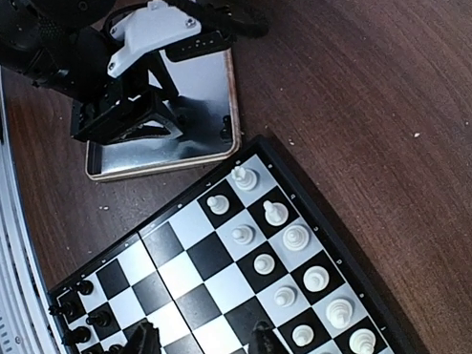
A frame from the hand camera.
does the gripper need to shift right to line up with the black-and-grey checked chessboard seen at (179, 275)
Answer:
no
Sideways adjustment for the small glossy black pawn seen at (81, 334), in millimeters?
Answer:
I'd say 116 millimeters left.
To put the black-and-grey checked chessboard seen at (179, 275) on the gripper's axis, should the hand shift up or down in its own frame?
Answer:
In gripper coordinates, the vertical direction toward the black-and-grey checked chessboard seen at (179, 275) is down.
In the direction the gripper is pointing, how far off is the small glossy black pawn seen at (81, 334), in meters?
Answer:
0.122 meters or so.
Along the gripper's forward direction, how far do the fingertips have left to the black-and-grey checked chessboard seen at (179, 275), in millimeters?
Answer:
The black-and-grey checked chessboard seen at (179, 275) is 142 millimeters ahead.
